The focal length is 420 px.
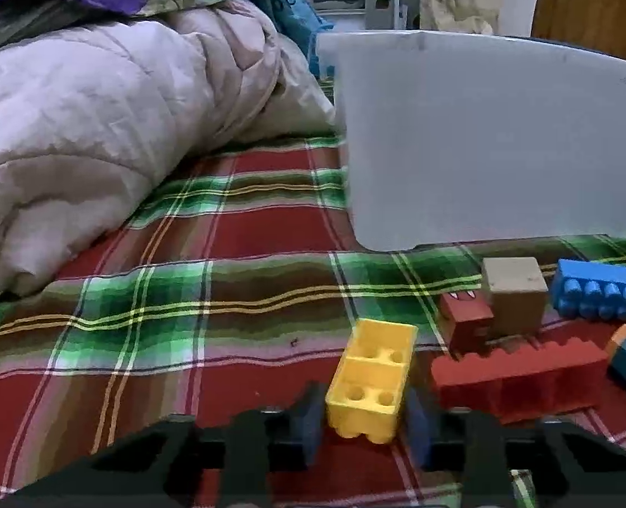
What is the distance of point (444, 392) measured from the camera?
0.132 m

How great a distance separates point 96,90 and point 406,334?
30.1 cm

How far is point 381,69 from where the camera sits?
200mm

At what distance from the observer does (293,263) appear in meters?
0.252

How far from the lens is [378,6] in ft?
5.975

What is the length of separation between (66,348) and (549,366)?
0.238 metres

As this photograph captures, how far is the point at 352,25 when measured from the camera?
6.259 ft

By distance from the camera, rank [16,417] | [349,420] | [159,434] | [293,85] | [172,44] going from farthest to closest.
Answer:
[293,85], [172,44], [16,417], [349,420], [159,434]

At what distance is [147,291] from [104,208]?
0.114 m

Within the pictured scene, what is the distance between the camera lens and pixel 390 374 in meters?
0.142

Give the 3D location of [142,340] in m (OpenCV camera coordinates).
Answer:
(-0.091, 0.043, 0.204)

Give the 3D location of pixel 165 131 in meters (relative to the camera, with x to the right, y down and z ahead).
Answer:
(-0.136, -0.113, 0.354)

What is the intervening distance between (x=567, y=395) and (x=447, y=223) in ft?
0.474

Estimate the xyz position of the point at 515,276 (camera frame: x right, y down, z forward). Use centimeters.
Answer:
(9.7, 1.0, 18.5)

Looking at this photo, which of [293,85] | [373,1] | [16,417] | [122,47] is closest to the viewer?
[16,417]

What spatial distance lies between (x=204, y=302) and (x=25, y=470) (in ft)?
0.436

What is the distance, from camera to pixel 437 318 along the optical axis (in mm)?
203

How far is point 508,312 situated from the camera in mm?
182

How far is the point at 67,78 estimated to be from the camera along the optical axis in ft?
0.897

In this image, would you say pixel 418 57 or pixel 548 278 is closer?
pixel 418 57

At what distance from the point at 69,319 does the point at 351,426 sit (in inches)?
7.50

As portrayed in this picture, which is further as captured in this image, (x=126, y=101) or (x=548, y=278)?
(x=126, y=101)

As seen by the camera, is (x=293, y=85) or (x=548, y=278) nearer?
(x=548, y=278)
